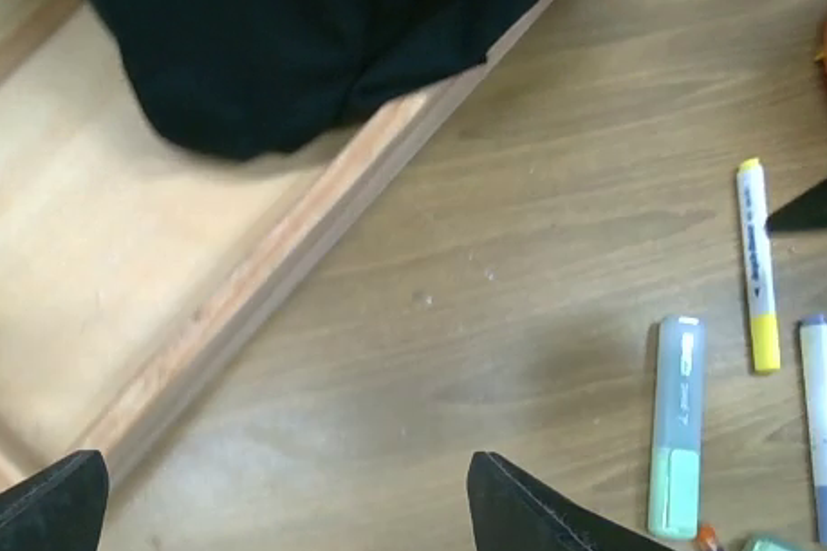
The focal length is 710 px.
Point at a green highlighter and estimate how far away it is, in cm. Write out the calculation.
Location: (674, 494)
Edge pixels: (672, 537), (682, 317)
Span in pixels = sqrt((682 - 672)^2 + (537 - 317)^2) = 220 px
True span: about 11.7 cm
Depth = focal length * true span / span in pixels = 710 * 11.7 / 220 = 37.8 cm
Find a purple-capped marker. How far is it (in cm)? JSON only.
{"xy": [813, 327], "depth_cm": 37.8}
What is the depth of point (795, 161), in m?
0.407
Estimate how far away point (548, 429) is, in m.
0.379
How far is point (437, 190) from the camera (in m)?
0.409
